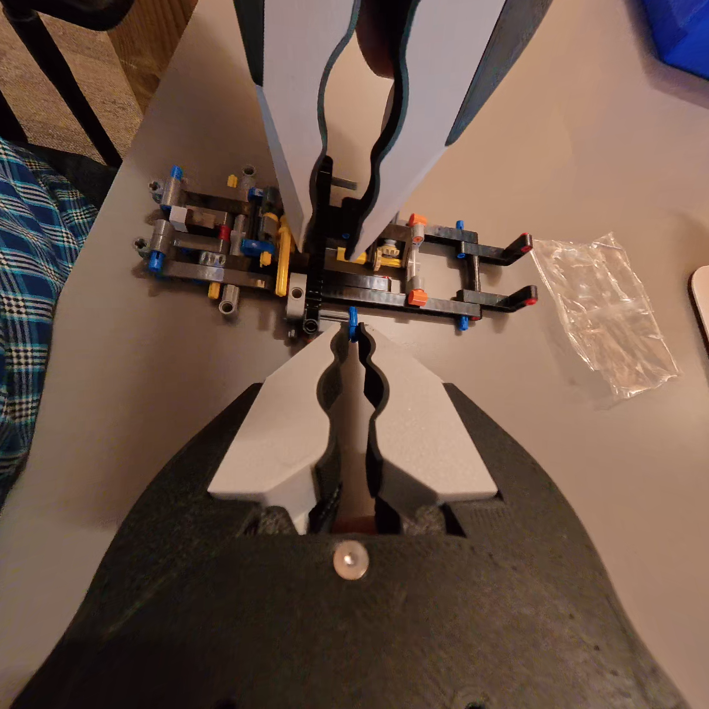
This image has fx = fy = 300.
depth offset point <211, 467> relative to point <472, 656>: 1.1 in
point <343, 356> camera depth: 5.0 in
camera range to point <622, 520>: 6.4 in
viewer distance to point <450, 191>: 8.2 in
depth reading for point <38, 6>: 7.2 in
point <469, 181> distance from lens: 8.4 in
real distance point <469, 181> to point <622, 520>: 9.1 in
